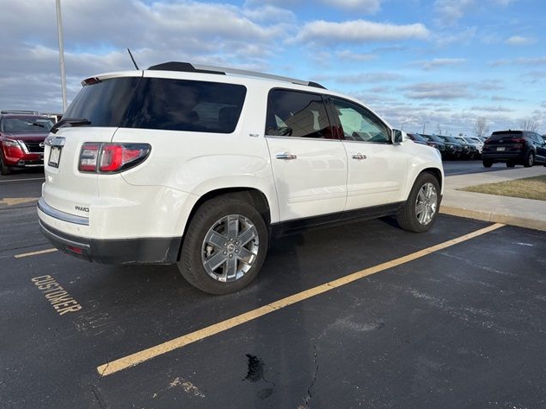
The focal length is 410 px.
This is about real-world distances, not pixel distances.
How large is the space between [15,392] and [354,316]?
2400 mm

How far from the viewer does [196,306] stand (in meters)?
3.51

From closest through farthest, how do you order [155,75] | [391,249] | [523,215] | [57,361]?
[57,361] < [155,75] < [391,249] < [523,215]

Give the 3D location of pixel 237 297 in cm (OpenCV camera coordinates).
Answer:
(-32, 84, 371)

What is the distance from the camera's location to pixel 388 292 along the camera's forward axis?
3844 mm

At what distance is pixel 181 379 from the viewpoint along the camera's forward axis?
253 cm

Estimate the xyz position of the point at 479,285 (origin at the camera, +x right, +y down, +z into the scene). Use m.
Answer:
(2.07, 0.82, 4.08)

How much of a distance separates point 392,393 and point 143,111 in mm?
2652

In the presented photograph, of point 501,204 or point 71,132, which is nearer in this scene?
point 71,132

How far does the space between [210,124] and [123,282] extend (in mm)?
1803

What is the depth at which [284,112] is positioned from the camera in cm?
409

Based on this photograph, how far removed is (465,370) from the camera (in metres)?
2.65

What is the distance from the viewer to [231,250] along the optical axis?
12.1 feet

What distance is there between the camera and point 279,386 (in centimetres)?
246

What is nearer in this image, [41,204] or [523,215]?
[41,204]

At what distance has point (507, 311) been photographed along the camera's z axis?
352cm

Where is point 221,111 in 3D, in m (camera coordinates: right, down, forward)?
(-0.46, -0.82, 3.62)

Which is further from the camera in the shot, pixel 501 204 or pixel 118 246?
pixel 501 204

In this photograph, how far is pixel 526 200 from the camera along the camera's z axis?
27.5 feet

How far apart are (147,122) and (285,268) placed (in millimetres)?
2145

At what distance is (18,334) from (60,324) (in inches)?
11.0

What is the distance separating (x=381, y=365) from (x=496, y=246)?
3.61 metres

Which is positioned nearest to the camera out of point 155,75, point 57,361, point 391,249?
point 57,361
